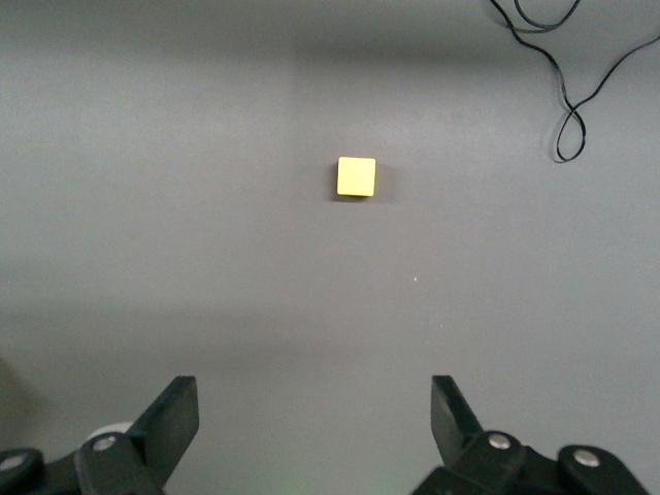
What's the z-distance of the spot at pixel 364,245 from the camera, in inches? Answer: 24.0
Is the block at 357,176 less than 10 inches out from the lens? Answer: No
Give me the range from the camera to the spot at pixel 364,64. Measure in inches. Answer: 22.5
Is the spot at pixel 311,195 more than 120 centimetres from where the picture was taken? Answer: No
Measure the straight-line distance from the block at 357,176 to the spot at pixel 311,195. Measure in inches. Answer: 3.4
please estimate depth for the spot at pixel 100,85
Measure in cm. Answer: 59.0
